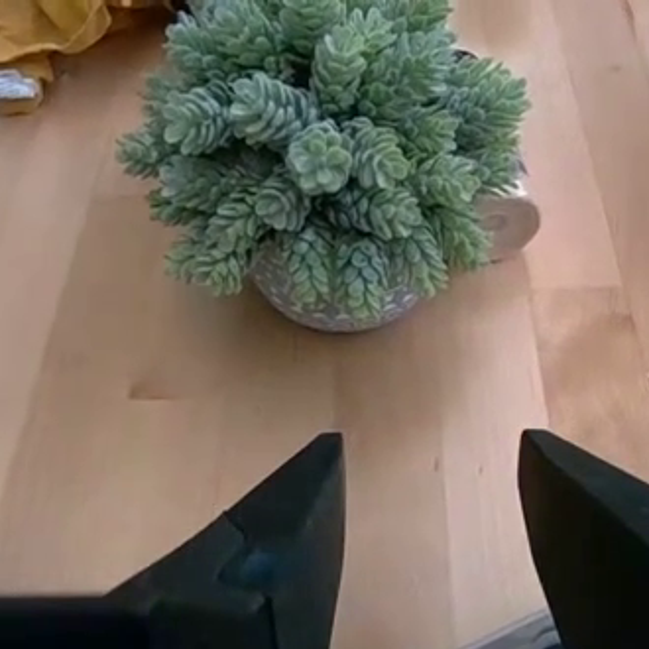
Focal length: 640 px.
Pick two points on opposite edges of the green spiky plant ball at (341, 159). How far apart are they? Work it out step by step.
Real size: about 14.9 cm
Edges: (120, 159), (516, 159)
Apparent size = 516 - 120 = 396 px
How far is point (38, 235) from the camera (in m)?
0.35
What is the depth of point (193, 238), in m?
0.25
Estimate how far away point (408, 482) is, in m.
0.27
